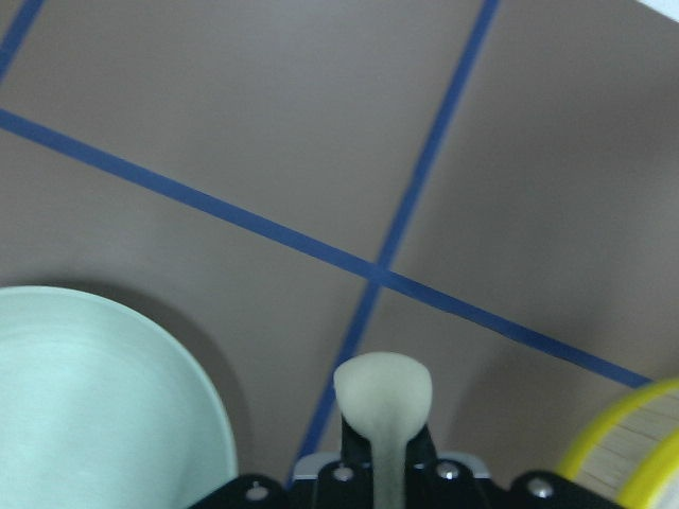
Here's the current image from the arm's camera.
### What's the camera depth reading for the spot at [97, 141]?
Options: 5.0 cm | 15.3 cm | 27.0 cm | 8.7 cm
27.0 cm

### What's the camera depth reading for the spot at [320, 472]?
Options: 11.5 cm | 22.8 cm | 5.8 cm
11.5 cm

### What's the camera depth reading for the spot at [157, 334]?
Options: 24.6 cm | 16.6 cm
24.6 cm

